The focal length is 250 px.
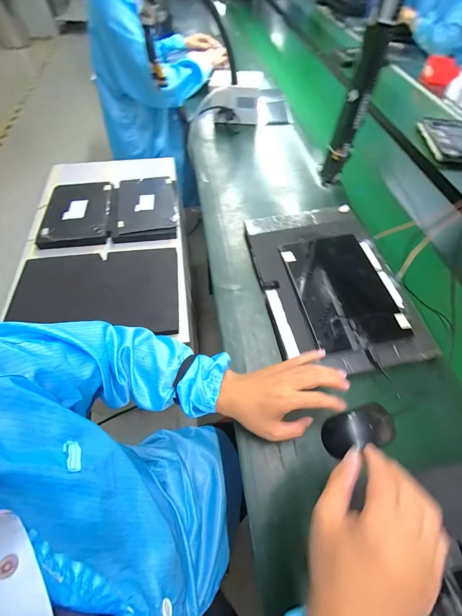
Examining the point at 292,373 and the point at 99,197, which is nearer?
the point at 292,373

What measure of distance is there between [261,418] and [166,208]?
2.255 feet

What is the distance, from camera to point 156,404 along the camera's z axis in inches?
14.59

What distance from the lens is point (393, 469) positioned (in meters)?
0.230

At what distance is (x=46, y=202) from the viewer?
81.7 centimetres

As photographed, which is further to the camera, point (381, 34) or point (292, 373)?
point (381, 34)

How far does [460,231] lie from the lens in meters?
0.697

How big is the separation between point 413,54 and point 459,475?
6.429 feet

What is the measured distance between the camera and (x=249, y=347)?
0.462 meters

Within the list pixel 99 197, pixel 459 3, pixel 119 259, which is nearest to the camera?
pixel 119 259

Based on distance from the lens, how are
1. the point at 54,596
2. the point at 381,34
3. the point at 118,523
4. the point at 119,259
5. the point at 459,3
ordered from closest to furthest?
the point at 54,596 → the point at 118,523 → the point at 381,34 → the point at 119,259 → the point at 459,3

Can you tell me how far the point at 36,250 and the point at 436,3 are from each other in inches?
87.42

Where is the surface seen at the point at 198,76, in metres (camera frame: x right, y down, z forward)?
(-0.115, -0.844, 0.947)

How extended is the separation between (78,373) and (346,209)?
62.8cm

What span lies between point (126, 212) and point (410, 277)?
832 millimetres

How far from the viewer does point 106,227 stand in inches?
28.62

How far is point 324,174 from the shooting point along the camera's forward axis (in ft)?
2.271

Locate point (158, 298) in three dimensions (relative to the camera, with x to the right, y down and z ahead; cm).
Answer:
(-18.0, -2.3, 64.6)

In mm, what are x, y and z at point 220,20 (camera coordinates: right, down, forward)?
(-46, -1401, 1265)

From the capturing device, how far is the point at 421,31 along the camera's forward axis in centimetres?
124.0

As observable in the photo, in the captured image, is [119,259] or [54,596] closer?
[54,596]

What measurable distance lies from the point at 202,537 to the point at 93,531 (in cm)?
27.0

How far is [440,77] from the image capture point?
1138mm
